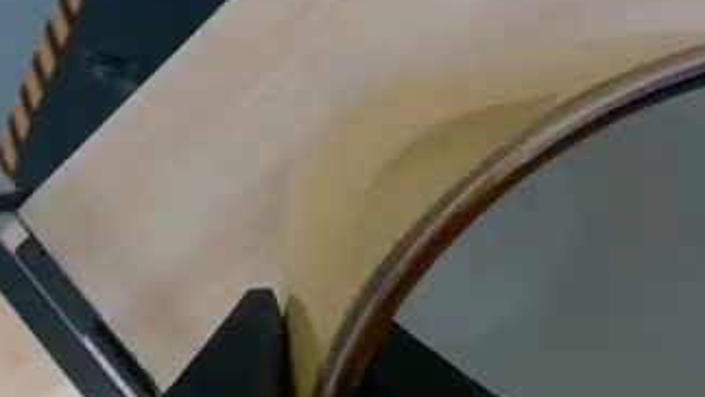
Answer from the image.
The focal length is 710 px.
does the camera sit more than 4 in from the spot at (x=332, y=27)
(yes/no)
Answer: yes
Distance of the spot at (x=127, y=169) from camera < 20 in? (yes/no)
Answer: yes
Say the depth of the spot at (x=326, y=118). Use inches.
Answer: 8.5 in
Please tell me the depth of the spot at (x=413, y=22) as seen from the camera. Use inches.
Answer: 8.3 in
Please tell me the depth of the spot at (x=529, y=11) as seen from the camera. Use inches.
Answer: 8.2 in
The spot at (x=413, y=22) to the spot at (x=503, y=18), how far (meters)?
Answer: 0.025 m
